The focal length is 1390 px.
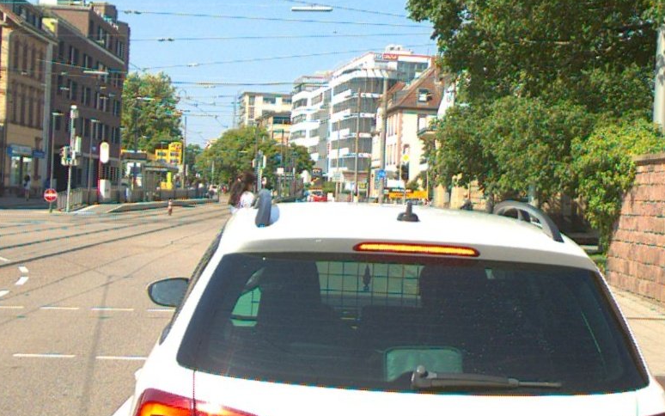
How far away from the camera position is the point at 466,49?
2921 centimetres

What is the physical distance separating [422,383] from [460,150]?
159 feet

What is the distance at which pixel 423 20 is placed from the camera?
27866mm

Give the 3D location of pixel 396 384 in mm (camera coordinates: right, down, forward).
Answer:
(169, 445, 3669)

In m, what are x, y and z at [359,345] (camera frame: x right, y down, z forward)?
(0.07, 0.35, 3.74)

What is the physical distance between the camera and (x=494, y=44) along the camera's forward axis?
28173 millimetres

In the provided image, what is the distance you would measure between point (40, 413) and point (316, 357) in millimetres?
5760

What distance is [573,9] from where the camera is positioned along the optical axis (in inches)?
1056

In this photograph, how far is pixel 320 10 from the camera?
5798cm

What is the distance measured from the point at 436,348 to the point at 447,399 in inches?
6.4

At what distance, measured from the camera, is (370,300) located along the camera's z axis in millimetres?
3743

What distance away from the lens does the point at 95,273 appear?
23.7 metres

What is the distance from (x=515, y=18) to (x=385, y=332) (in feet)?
72.1

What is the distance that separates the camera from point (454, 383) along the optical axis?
3617 millimetres

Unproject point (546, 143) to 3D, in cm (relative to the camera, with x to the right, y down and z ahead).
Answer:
(599, -171, 3881)

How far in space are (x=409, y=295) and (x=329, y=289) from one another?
255mm

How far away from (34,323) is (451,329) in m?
11.5

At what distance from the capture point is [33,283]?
21206mm
